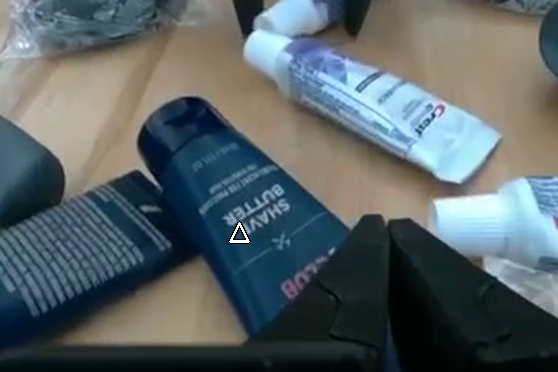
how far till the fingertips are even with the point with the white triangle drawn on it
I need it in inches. About 1.2 inches.
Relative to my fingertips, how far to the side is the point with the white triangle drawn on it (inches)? Left 1.4 inches.
